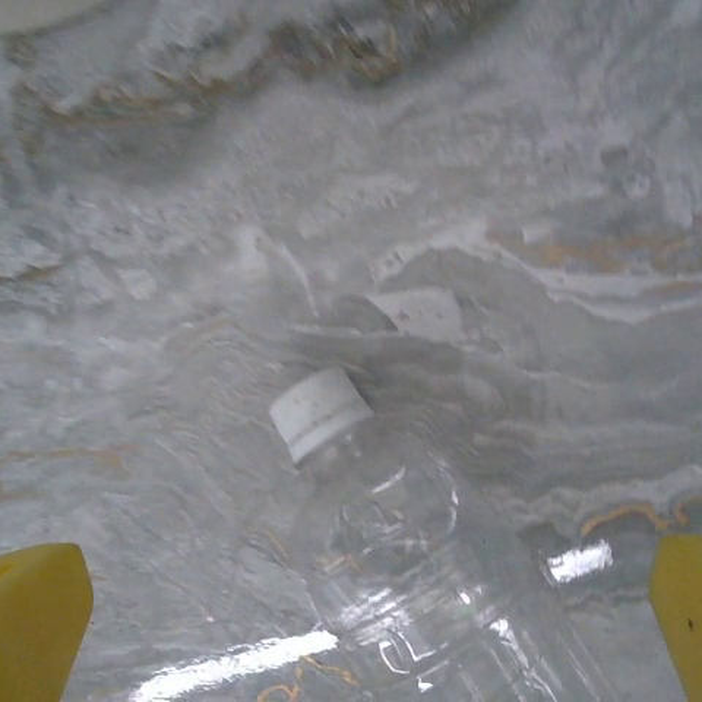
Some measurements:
The side of the image the bottle located at [439, 607] must move toward to reach the white cap located at [322, 405] is the left.
Toward the white cap located at [322, 405], the bottle located at [439, 607] must move in the image in this vertical direction: up.
